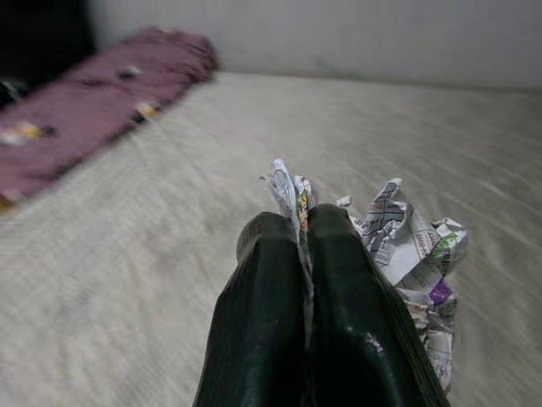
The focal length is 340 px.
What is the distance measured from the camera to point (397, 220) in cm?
11.3

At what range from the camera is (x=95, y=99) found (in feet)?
3.396

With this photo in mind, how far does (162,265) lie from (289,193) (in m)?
0.465

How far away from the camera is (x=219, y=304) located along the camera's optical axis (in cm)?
6.8

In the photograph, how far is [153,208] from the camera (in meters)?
0.642

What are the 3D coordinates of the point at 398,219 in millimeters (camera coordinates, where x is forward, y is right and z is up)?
(113, 42, -6)

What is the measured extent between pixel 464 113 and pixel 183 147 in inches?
29.88

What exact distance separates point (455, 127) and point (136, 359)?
87.3 cm

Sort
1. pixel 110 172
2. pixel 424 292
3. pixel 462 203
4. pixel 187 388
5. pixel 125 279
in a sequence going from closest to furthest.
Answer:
pixel 424 292 → pixel 187 388 → pixel 125 279 → pixel 462 203 → pixel 110 172

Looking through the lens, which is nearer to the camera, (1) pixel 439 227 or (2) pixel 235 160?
(1) pixel 439 227

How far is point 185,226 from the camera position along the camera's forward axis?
596mm

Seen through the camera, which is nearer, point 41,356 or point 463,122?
point 41,356

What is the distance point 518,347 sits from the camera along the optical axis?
0.405 m

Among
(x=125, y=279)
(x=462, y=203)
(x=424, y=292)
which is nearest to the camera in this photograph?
(x=424, y=292)

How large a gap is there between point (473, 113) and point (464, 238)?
39.47 inches

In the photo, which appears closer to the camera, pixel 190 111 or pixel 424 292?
pixel 424 292

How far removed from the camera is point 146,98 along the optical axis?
3.373ft

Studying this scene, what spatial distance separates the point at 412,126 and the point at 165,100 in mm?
703

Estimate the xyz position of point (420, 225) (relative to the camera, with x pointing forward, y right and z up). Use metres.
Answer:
(0.111, 0.048, -0.008)

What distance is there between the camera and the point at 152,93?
1.056 meters

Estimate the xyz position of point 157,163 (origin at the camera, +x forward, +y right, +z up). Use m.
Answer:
(0.780, -0.253, 0.084)

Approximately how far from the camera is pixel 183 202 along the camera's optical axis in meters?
0.654

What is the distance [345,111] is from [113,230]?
0.684 metres
